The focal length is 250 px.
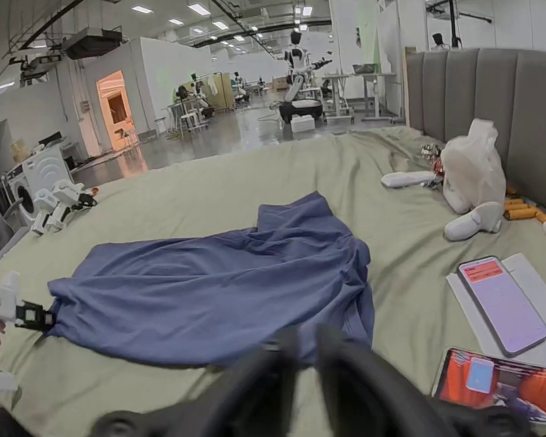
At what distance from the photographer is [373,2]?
103.68 inches

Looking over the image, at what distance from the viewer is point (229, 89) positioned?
21.736 ft

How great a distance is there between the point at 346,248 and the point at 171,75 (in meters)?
8.229

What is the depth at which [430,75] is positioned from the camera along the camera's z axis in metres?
0.702

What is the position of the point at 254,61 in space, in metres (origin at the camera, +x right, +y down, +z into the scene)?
(-0.666, -4.549, 6.499)

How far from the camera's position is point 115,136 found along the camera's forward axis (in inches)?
253.53

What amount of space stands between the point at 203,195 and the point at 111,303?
418 millimetres

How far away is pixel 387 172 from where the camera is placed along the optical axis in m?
0.620

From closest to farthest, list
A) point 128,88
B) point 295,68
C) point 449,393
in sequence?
point 449,393, point 295,68, point 128,88

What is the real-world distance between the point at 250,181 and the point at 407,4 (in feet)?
10.004

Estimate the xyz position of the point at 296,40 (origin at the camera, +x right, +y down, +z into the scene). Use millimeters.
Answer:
(277, -2851, 3423)

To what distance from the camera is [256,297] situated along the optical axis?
0.358m

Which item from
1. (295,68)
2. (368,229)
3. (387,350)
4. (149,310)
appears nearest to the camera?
(387,350)

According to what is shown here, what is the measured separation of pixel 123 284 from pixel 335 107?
161.49 inches

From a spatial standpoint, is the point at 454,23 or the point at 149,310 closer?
the point at 149,310

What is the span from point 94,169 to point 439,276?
268.71 inches

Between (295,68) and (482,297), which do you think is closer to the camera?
(482,297)

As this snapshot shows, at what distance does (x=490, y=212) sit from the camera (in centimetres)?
33.5

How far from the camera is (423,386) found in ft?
0.618

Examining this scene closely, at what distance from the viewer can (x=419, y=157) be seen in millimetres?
658

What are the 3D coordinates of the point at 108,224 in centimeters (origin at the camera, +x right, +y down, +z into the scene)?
(-53.8, 1.9, 72.1)

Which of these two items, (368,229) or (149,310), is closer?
(149,310)

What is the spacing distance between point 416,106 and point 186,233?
3.228 feet
